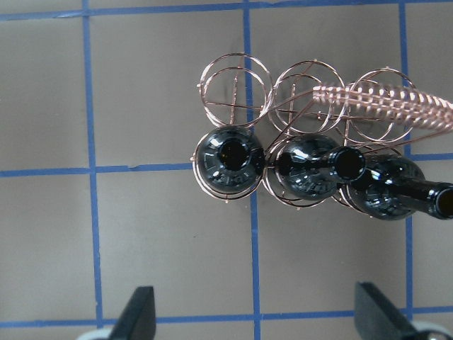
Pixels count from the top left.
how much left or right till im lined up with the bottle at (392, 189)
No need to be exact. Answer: Best guess: 15cm to the right.
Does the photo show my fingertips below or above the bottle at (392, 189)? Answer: The fingertips appear below the bottle at (392, 189) in the photo.
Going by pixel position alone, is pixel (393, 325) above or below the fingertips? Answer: In the photo, pixel (393, 325) is below the fingertips.
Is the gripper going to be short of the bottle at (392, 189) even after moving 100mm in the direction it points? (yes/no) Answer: yes
